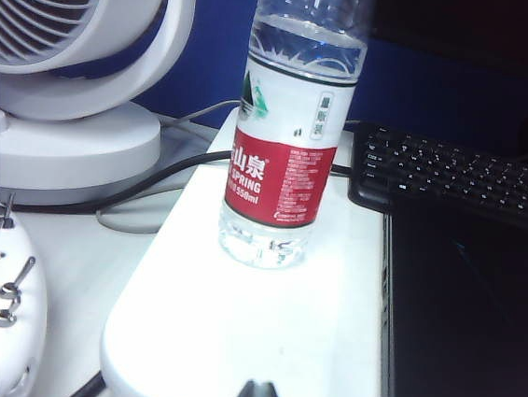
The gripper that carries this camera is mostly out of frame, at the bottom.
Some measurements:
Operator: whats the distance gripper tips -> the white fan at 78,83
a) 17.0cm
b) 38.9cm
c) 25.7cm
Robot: b
